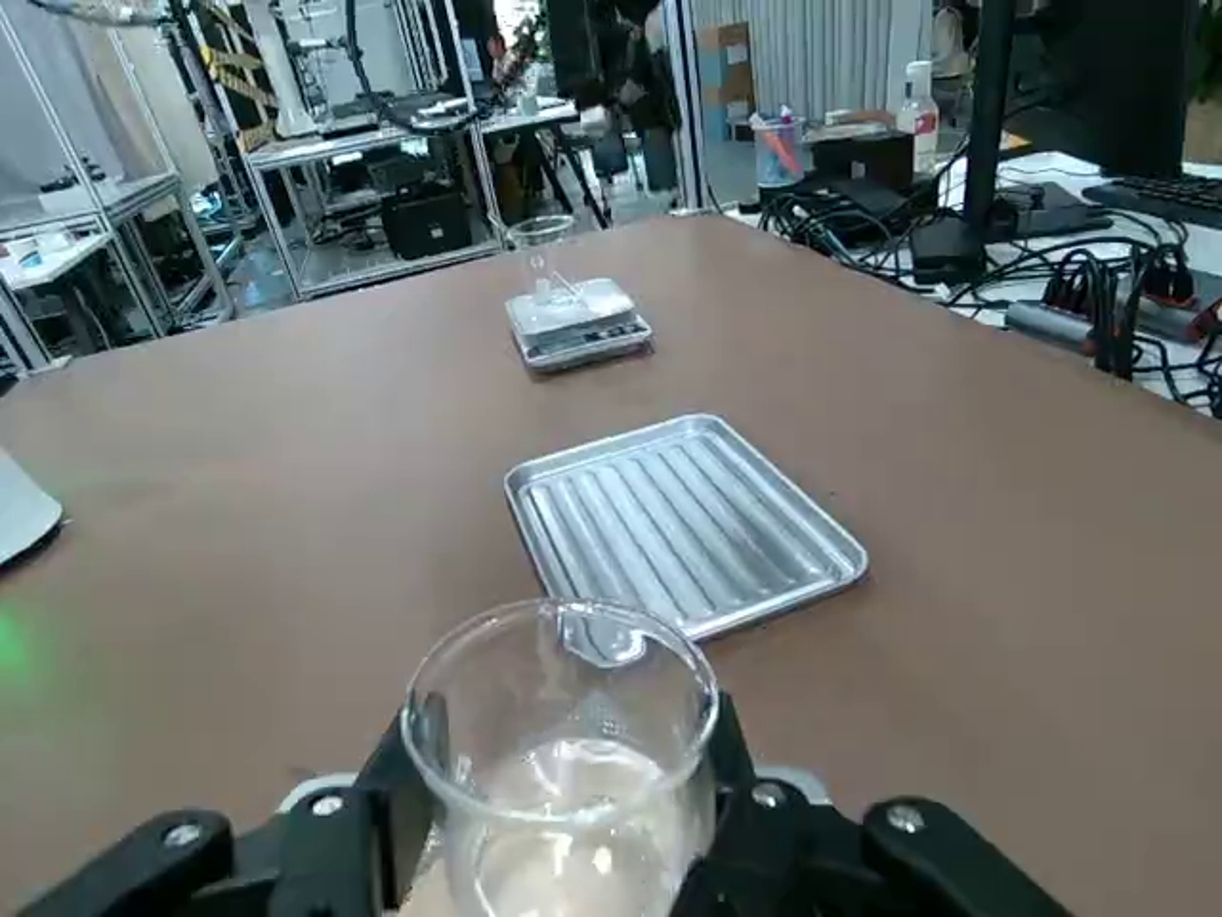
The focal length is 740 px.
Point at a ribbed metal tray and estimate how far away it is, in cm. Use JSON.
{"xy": [669, 520], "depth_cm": 54.7}
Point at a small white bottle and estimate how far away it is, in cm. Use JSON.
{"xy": [919, 113], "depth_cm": 130.7}
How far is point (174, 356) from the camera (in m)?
1.136
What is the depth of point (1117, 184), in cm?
111.0
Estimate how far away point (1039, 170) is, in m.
1.277
